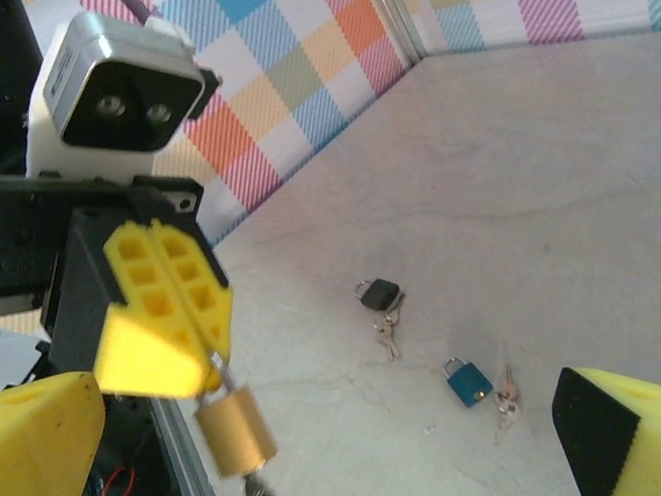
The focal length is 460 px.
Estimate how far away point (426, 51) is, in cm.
90.8
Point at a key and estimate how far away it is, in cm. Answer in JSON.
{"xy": [384, 325], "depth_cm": 42.8}
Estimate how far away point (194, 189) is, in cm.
22.7
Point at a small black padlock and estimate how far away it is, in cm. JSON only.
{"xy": [378, 295], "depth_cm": 44.9}
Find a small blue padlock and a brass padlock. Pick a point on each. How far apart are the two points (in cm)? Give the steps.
Small blue padlock: pixel (471, 386), depth ≈ 33.0 cm
Brass padlock: pixel (234, 429), depth ≈ 14.3 cm
Offset in the image plane ≈ 14.7 cm
Depth offset = 33.0 - 14.3 = 18.7 cm
Total distance = √(offset in the image plane² + depth offset²) = √(14.7² + 18.7²) = 23.8 cm
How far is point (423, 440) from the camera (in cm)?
33.1
